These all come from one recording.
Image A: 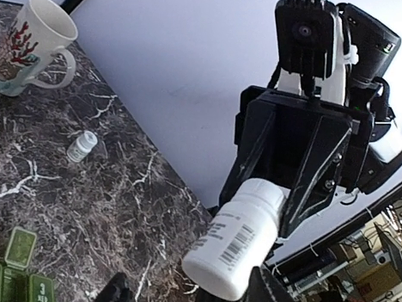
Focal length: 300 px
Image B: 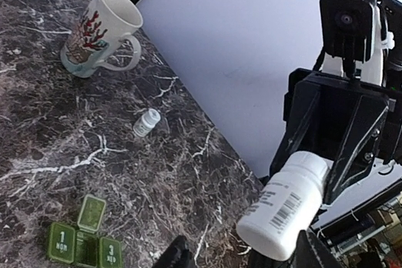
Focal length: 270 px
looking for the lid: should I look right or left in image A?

Left

